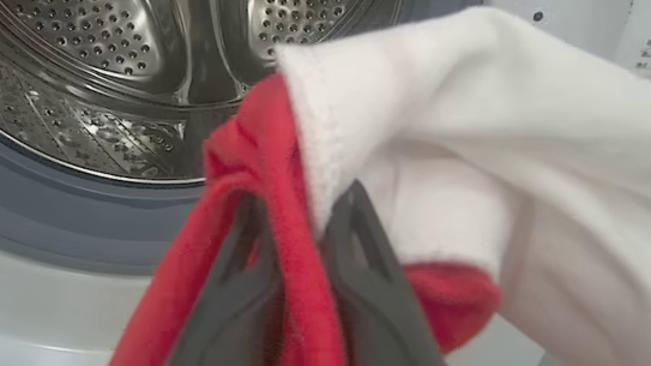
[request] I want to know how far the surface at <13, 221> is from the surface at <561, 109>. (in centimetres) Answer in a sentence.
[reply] Taking depth into account, the surface at <13, 221> and the surface at <561, 109> are 33 centimetres apart.
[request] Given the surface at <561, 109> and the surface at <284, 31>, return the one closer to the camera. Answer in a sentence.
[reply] In this photo, of the surface at <561, 109> and the surface at <284, 31>, the one closer to the camera is the surface at <561, 109>.
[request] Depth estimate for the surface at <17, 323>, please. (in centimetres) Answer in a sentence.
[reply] The depth of the surface at <17, 323> is 39 centimetres.
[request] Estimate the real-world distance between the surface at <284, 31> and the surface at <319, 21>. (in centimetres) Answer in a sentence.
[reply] The distance from the surface at <284, 31> to the surface at <319, 21> is 4 centimetres.
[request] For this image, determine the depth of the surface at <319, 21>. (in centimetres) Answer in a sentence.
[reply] From the viewpoint of this photo, the surface at <319, 21> is 64 centimetres away.
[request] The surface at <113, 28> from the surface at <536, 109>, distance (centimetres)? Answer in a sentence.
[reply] From the surface at <113, 28> to the surface at <536, 109> it is 64 centimetres.
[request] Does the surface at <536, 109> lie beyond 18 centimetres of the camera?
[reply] no
